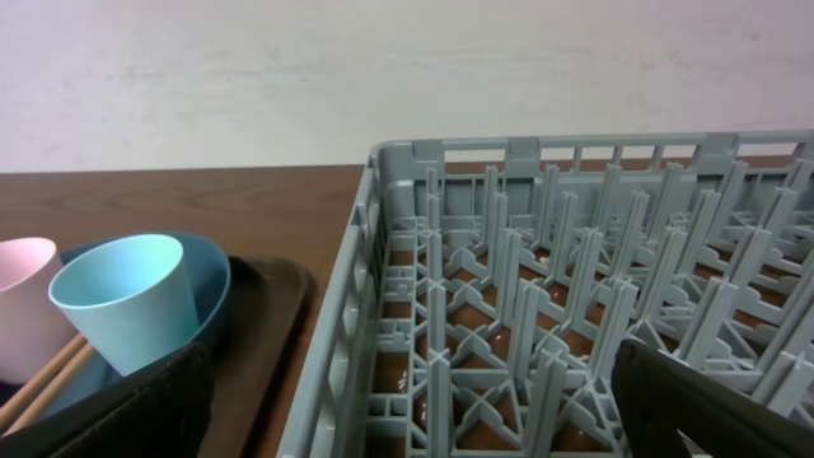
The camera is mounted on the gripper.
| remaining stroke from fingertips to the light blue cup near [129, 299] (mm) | 128 |
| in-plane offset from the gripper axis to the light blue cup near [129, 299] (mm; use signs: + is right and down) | [-162, 68] |
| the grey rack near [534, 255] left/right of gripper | right |
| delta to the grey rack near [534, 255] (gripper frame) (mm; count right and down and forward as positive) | [130, 126, 295] |
